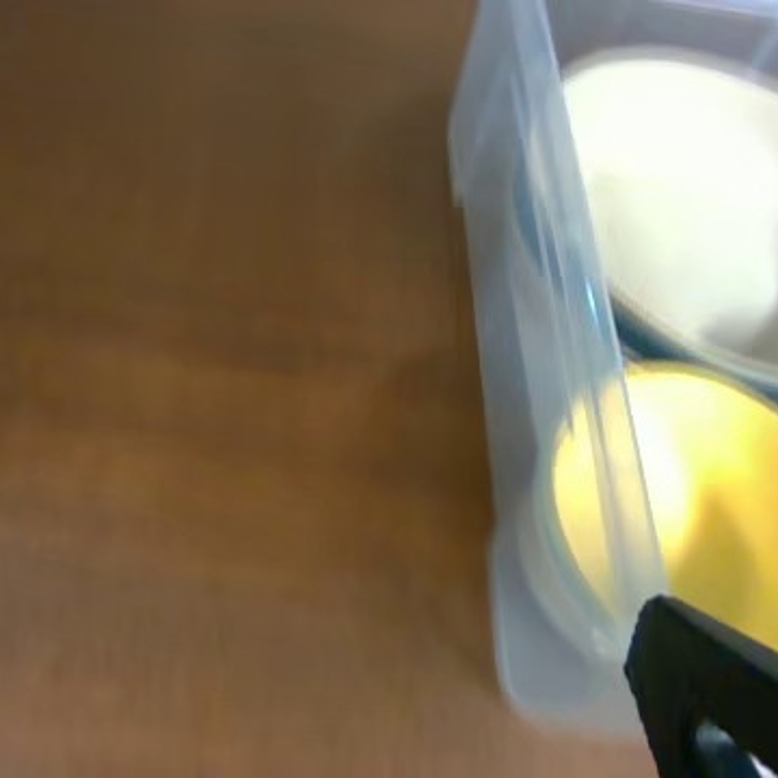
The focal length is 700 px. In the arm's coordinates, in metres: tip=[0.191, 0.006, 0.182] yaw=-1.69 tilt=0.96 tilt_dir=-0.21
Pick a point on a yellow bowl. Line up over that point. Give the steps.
Yellow bowl: at (766, 547)
Going straight down, the gripper lands at: (236, 723)
Offset right in the image ≈ 0.221 m
Offset up in the image ≈ 0.070 m
Image right, in the arm's axes = (cos(yaw), sin(yaw)) = (cos(-1.69), sin(-1.69)) = (-0.119, -0.993)
Image up, in the arm's axes = (-sin(yaw), cos(yaw)) = (0.993, -0.119)
Move = offset right × image right + offset up × image up = 0.221 × (-0.119, -0.993) + 0.070 × (0.993, -0.119) = (0.043, -0.228) m
Target = tip + move = (0.191, 0.006) + (0.043, -0.228) = (0.234, -0.222) m
Distance to move = √(0.043² + (-0.228)²) = 0.232 m
Already lined up (within 0.02 m)? 0.232 ≥ 0.02, so no
